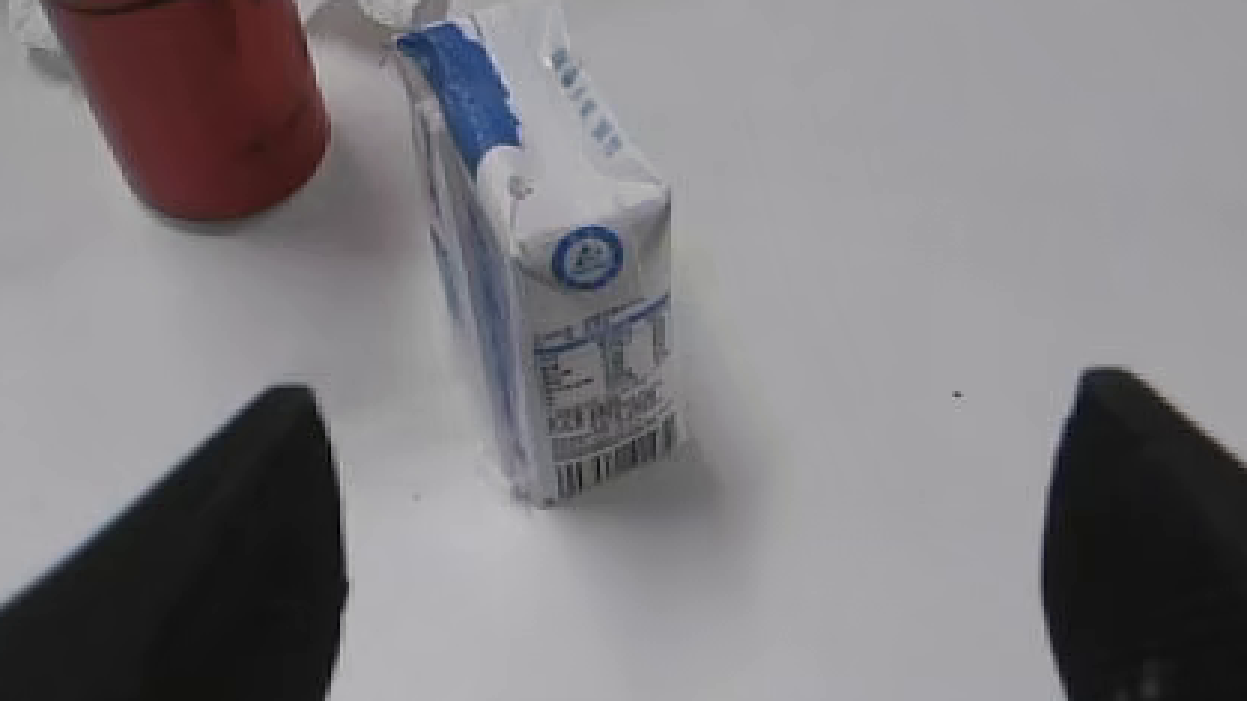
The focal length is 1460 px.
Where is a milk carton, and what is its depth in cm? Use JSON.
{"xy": [550, 246], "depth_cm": 27.3}
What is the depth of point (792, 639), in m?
0.327
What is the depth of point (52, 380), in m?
0.366
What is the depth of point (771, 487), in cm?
35.1
